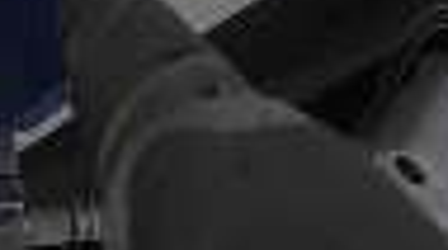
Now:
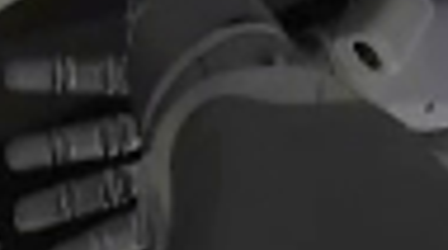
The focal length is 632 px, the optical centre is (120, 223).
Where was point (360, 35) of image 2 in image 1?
[401, 150]
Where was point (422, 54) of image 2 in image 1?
out of view
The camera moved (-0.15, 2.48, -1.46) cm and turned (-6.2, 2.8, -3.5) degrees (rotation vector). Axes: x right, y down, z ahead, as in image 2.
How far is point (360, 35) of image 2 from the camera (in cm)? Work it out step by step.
Match in image 1: (401, 150)
Lens distortion: too large to triangulate
Depth ≈ 33.4 cm
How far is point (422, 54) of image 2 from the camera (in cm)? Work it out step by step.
Match in image 1: out of view, so can't triangulate
Depth ≈ 33.7 cm
